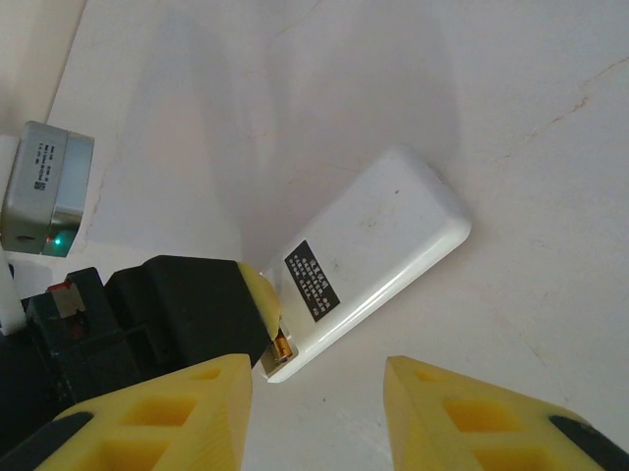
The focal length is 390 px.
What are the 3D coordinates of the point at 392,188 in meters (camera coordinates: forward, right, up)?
(0.168, 0.035, 0.020)

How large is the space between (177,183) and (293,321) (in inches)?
6.45

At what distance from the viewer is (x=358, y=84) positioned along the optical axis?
0.21 m

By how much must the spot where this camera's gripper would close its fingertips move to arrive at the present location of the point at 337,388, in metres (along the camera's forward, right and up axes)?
(0.094, 0.011, -0.041)

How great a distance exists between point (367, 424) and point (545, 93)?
16.2cm

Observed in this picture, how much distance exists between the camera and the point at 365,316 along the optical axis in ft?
0.56

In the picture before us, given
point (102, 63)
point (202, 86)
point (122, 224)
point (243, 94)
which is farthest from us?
point (102, 63)

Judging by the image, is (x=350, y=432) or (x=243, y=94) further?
(x=243, y=94)

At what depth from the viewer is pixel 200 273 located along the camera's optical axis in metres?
0.15

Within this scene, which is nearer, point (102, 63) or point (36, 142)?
point (36, 142)

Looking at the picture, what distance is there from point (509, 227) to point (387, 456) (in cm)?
11.2

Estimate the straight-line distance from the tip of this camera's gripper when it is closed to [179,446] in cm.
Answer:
4.4

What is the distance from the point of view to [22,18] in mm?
494

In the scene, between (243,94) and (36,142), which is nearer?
(36,142)

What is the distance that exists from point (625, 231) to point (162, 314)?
0.17 metres

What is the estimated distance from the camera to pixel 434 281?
16.9cm

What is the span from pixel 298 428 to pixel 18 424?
0.413ft

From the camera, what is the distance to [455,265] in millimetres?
165

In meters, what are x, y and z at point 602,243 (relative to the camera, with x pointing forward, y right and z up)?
(0.137, 0.104, -0.003)

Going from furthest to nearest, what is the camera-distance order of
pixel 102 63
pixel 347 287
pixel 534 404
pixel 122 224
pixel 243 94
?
pixel 102 63
pixel 122 224
pixel 243 94
pixel 347 287
pixel 534 404

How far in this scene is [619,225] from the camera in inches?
5.31

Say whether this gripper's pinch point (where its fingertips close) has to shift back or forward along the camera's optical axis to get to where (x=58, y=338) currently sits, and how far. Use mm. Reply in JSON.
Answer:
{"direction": "forward", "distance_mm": 19}

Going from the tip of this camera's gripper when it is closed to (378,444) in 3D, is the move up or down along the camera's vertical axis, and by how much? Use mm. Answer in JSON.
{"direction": "down", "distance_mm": 60}

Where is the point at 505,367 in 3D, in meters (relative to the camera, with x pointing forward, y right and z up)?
(0.148, 0.075, -0.051)

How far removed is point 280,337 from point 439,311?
0.253ft

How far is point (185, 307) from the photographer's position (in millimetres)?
136

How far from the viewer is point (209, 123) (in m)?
0.28
